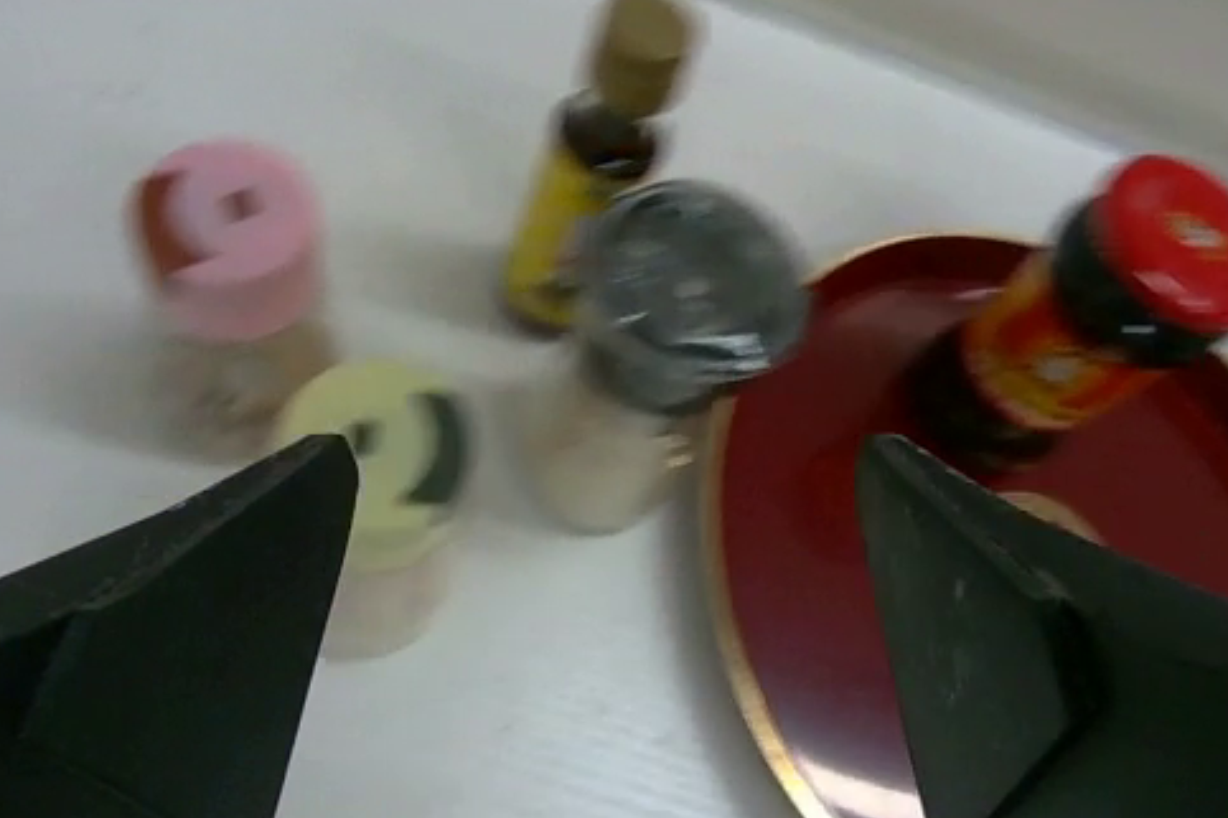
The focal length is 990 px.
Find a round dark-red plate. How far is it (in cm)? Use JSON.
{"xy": [1186, 478], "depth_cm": 44.1}
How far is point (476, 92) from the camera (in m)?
0.442
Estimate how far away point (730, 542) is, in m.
0.365
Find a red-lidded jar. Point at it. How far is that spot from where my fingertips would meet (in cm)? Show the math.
Where the fingertips would meet: pixel (600, 457), depth ≈ 14.9 cm
Red-lidded jar: pixel (1163, 268), depth ≈ 30.3 cm
Ahead = object depth - fingertip depth = 30.3 - 14.9 = 15.4 cm
Right of the fingertips ≈ 16.8 cm
Down from the fingertips ≈ -4.1 cm
Distance = √(ahead² + right² + down²) = √(15.4² + 16.8² + (-4.1)²) = 23.2 cm
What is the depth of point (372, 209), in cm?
39.8
